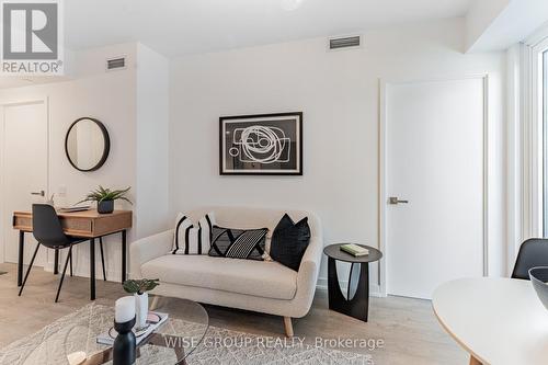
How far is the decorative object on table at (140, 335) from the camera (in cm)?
148.7
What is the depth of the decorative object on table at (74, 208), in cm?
322.5
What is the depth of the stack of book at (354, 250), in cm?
249.2
